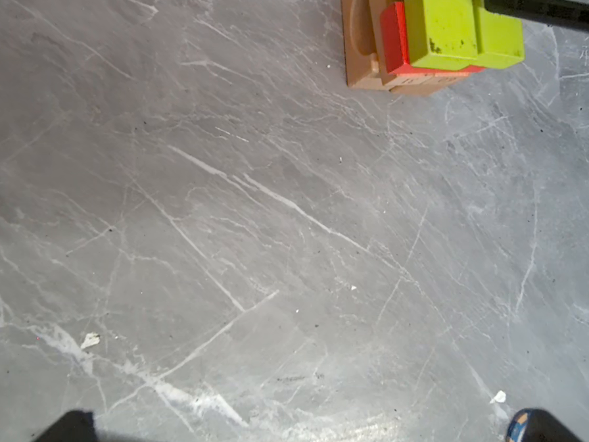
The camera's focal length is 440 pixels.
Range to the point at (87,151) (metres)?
approx. 0.210 metres
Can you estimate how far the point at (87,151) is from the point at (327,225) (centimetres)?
approx. 12.9 centimetres
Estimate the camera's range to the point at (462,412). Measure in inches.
approx. 11.2 inches
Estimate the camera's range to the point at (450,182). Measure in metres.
approx. 0.288 metres
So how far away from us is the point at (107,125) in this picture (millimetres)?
approx. 214 millimetres
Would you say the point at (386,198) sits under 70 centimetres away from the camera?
yes
